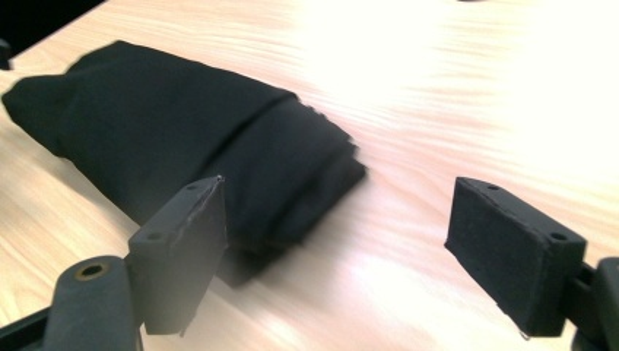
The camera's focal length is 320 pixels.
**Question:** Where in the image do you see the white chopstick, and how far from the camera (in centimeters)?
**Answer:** I can't see the white chopstick here.

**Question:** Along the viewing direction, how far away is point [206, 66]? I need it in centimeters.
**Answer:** Approx. 24.3 cm

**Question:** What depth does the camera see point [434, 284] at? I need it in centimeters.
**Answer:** Approx. 16.8 cm

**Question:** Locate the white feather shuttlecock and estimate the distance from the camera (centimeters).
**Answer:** I don't see the white feather shuttlecock anywhere in the frame.

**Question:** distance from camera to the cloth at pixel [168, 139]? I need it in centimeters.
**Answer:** Approx. 20.5 cm

